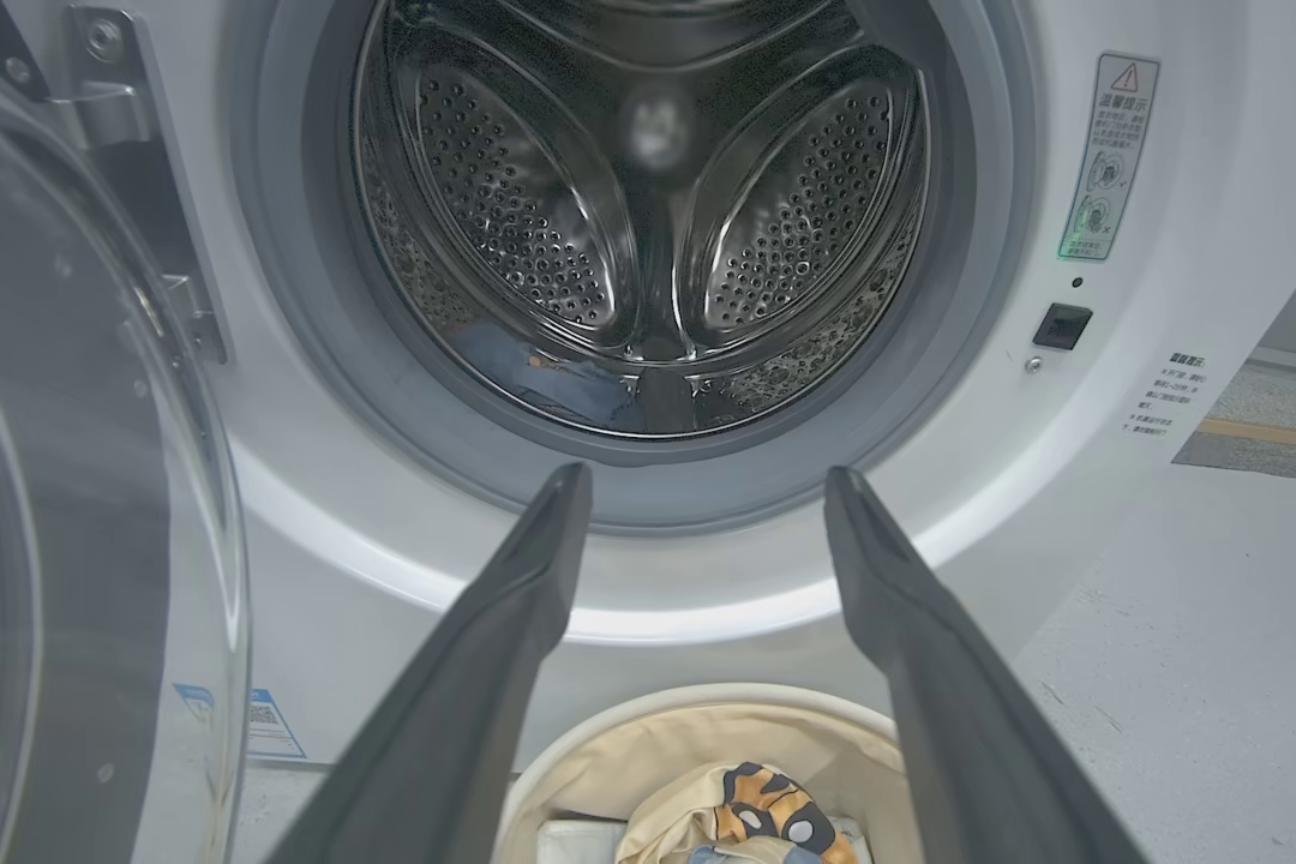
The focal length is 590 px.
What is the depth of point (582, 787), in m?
0.38
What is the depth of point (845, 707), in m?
0.40
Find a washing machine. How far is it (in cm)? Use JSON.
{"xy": [715, 247], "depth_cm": 58.8}
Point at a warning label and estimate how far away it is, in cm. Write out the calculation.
Position in the image: (1127, 73)
Edges: (1088, 259), (1130, 58)
Apparent size = sqrt((1130 - 1088)**2 + (259 - 58)**2) = 205 px
Actual size ~ 8.0 cm
Distance = focal length * actual size / apparent size = 590 * 8.0 / 205 = 23.0 cm
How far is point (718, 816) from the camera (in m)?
0.36
